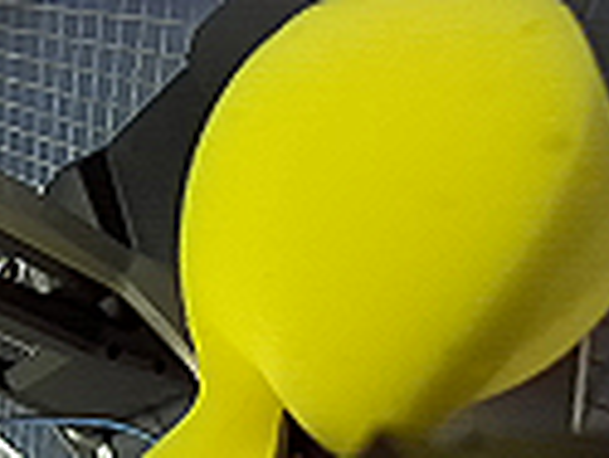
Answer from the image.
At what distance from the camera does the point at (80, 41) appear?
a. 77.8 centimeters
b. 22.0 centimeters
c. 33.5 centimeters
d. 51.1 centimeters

a

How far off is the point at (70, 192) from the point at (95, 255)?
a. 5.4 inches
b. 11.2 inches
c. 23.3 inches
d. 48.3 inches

b

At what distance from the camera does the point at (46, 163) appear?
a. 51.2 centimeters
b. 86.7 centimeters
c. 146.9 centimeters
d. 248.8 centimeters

b

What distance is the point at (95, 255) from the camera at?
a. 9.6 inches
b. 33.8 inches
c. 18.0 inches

a

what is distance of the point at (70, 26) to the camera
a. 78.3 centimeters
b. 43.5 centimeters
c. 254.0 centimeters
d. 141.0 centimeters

a

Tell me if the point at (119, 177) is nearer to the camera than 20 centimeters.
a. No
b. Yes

a

